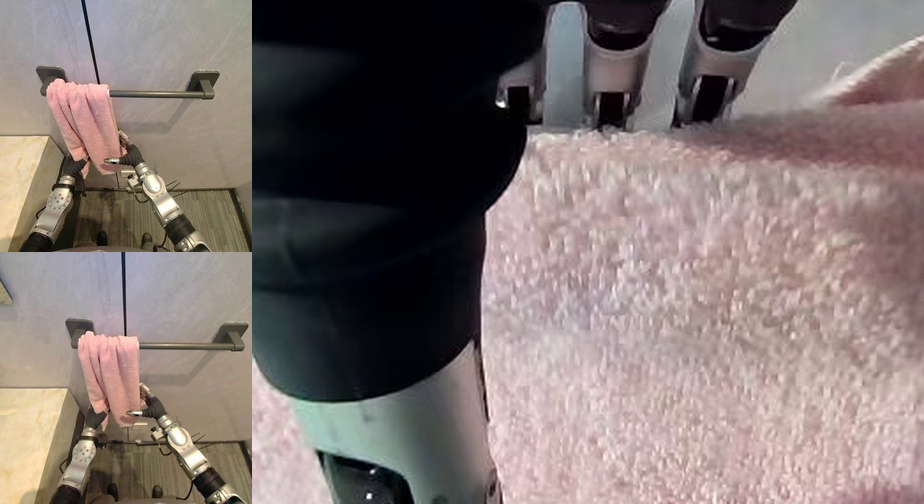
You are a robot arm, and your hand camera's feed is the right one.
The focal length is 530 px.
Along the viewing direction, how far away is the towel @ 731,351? 127 mm
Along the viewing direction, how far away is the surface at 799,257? 119 mm
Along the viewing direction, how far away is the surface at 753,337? 125 mm
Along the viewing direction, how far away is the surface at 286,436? 136 mm
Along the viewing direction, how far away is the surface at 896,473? 140 mm
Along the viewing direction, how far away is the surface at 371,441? 63 mm
